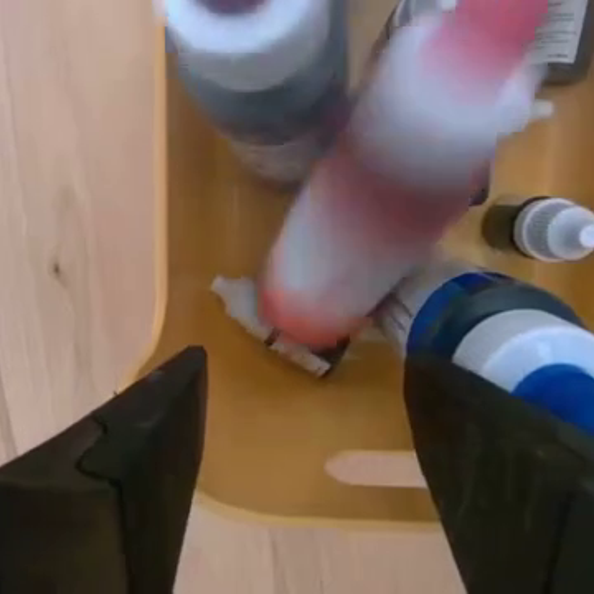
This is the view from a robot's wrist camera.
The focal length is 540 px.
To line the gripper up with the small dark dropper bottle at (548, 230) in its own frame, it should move 2.7 inches right and 0.9 inches up.
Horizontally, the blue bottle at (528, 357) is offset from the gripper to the right.
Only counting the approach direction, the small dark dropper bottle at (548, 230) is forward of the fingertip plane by 1.8 inches.
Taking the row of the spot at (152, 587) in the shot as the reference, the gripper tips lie above it.
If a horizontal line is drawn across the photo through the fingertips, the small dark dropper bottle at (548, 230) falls above it.
